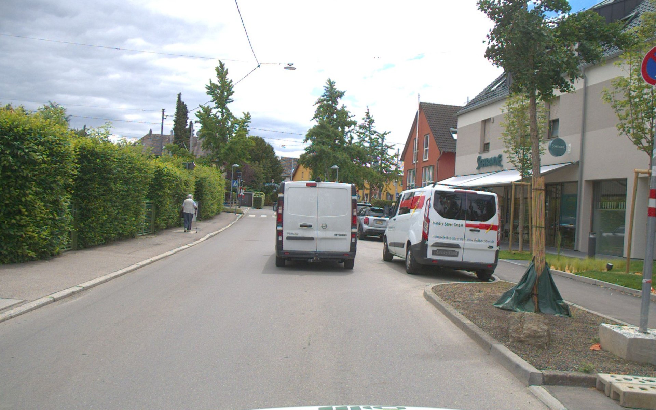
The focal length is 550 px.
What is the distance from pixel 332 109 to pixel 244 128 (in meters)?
9.19

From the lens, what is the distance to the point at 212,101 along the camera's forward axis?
53288 mm

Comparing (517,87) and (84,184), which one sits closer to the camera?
(517,87)

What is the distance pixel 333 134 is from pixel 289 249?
1363 inches

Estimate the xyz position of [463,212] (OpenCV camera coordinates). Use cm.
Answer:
(283, 22, 1201)

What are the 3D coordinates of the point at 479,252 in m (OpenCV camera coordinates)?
(3.17, 1.06, 12.02)

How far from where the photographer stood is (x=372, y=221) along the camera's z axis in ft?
79.9

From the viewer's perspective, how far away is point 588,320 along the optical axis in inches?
293

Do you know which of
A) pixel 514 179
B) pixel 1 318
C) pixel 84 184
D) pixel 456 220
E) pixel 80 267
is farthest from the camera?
pixel 514 179

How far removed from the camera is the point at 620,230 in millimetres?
21666

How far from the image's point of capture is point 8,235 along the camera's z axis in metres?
10.2

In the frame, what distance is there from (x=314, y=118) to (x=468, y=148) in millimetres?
23877

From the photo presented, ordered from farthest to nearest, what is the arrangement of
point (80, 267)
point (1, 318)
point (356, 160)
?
1. point (356, 160)
2. point (80, 267)
3. point (1, 318)

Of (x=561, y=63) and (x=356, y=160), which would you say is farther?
(x=356, y=160)

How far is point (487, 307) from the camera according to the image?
7.75m

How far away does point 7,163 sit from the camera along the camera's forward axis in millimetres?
9851

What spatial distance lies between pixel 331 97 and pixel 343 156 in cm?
1096

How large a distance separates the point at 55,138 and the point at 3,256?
7.63 feet

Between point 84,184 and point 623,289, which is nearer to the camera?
point 623,289

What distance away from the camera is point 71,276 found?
32.2 feet

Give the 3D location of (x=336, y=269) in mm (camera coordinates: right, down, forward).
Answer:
(75, 1489, 12682)

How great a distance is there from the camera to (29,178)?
10300 mm

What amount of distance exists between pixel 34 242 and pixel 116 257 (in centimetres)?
266
